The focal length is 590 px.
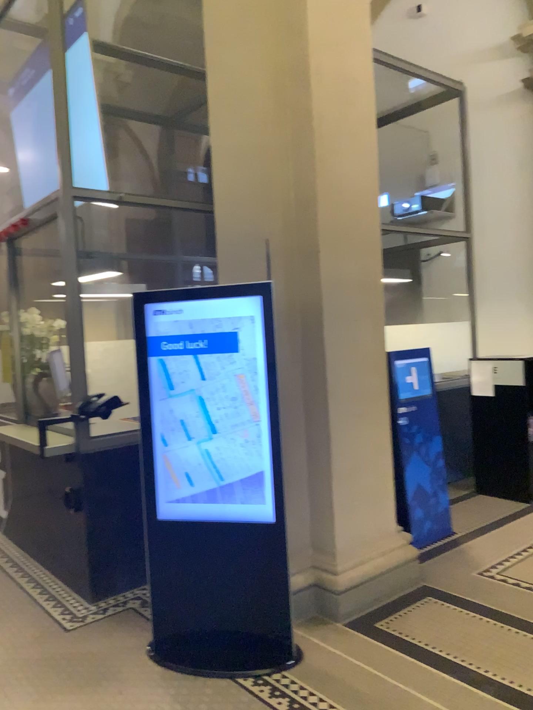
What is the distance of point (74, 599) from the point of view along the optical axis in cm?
355

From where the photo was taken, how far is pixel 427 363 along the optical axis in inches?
172

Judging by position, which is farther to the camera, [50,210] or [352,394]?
[50,210]

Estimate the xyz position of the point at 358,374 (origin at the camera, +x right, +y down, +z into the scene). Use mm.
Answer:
(542, 159, 3465)

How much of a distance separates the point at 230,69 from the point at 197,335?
5.27 feet

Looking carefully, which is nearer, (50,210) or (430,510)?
(50,210)

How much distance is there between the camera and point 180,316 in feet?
9.64

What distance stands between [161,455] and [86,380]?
910mm

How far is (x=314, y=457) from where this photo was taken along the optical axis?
131 inches

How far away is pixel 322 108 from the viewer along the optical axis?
3283 mm

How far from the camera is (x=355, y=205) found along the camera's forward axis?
3432 mm

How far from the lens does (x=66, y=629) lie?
10.6 feet

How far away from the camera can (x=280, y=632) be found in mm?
2826

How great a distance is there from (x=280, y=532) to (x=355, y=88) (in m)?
2.41

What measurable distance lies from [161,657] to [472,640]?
4.97 feet

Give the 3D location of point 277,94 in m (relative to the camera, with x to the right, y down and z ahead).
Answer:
(0.07, -1.44, 3.37)

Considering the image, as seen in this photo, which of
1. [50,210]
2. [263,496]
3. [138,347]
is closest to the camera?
[263,496]

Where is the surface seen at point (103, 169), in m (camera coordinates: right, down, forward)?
(-1.05, -1.15, 3.83)

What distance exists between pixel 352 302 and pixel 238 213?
0.84 meters

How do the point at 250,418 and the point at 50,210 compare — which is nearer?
the point at 250,418

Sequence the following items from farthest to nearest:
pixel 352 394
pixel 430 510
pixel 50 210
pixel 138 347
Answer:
1. pixel 430 510
2. pixel 50 210
3. pixel 352 394
4. pixel 138 347

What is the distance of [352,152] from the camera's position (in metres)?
3.33

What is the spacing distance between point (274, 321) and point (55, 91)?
194 centimetres
